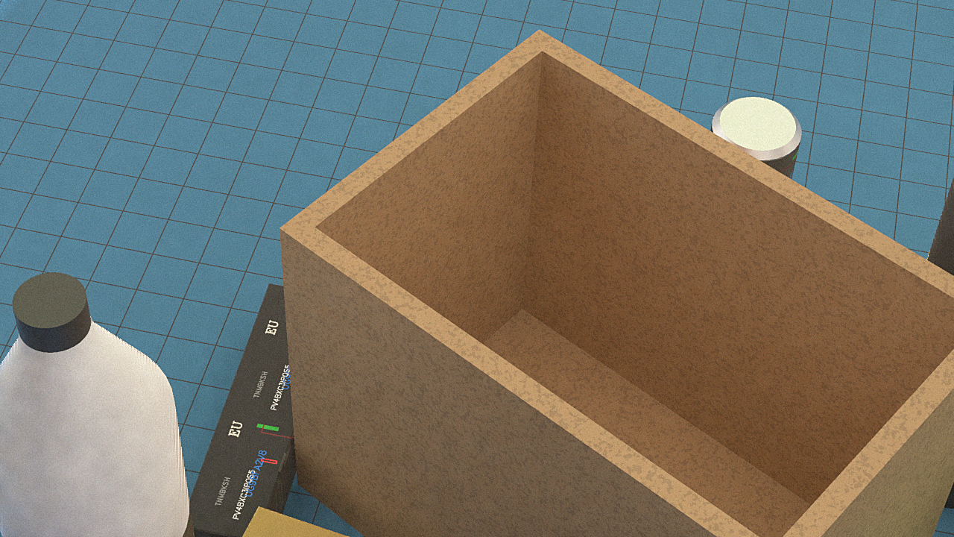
If you stretched a string from the point at (x=300, y=121) straight to the point at (x=530, y=262), how long would it be (centimetres)?
~23.2 cm.
What's the depth of the point at (x=815, y=338) in this frame (centimetres)?
~99.2 cm.
Distance of the point at (x=762, y=371) from the lens (centimetres)?
~104.0 cm.
Measured from the camera, is the point at (x=530, y=262) farther than the point at (x=537, y=534)? Answer yes or no.
Yes.
